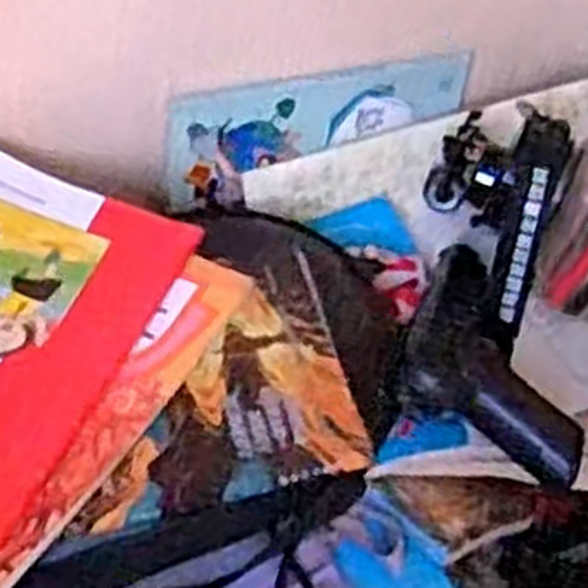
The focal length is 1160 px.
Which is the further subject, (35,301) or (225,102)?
(225,102)

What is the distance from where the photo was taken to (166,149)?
2.289 ft

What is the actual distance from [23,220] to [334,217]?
206mm

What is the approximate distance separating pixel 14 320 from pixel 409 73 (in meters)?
0.309

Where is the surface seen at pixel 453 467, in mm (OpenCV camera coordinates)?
(82, 90, 610)

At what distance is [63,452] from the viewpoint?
53.4 cm

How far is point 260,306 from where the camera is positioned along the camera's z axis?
61.6 cm

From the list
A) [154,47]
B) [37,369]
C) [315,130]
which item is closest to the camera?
[37,369]

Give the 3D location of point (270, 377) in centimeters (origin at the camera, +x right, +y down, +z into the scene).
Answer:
(-1.2, 4.2, 58.5)

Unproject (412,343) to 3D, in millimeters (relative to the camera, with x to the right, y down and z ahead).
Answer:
(61, 25, 603)

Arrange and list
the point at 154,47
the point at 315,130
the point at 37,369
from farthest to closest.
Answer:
the point at 315,130
the point at 154,47
the point at 37,369

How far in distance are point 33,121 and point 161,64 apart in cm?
8.2

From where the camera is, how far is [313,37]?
70.3cm

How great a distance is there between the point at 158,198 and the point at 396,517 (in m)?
0.250

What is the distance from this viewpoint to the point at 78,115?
670 mm

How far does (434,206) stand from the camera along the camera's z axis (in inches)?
29.47

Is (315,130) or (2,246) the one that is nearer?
(2,246)

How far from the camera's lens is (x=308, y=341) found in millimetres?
603

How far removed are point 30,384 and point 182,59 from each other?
21.9 centimetres

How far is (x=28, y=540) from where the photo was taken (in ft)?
1.651

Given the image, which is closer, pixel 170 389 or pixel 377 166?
pixel 170 389

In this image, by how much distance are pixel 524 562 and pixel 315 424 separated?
160 mm

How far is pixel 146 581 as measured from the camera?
0.535 m
